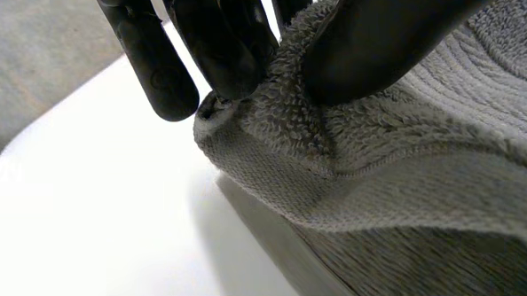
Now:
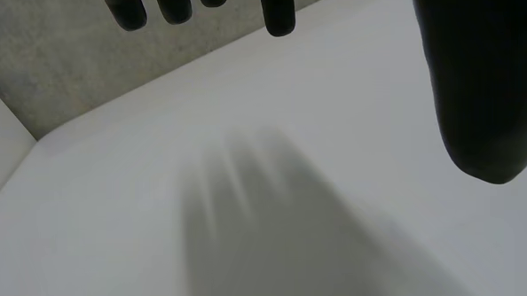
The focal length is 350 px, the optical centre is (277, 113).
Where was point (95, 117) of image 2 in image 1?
[63, 113]
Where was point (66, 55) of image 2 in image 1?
[8, 47]
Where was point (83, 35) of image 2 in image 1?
[23, 20]
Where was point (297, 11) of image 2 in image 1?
out of view
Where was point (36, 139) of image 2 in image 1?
out of view
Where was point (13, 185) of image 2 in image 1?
out of view
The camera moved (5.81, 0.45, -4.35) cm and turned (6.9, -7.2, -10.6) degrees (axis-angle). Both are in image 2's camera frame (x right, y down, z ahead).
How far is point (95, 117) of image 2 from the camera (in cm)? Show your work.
In image 1: (63, 113)
Lens distortion: small
With the camera's turn undone = (63, 113) rotated by (-6.9, 7.2, 10.6) degrees = (119, 121)
Shift in x = 119 - 95 = 24 px
Pixels from centre = 119 - 277 = -158 px
Depth = (focal length * move right - pixels from centre * move ahead) / shift = (350 * 5.81 - (-158) * (-4.35)) / 24 = (2033.5 - 687.3) / 24 = 1346.2 / 24 = 56.1 cm
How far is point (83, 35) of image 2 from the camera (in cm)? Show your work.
In image 1: (23, 20)
Lens distortion: small
With the camera's turn undone = (23, 20) rotated by (-6.9, 7.2, 10.6) degrees = (106, 32)
Shift in x = 106 - 83 = 23 px
Pixels from centre = 106 - 277 = -171 px
Depth = (focal length * move right - pixels from centre * move ahead) / shift = (350 * 5.81 - (-171) * (-4.35)) / 23 = (2033.5 - 743.85) / 23 = 1289.65 / 23 = 56.1 cm
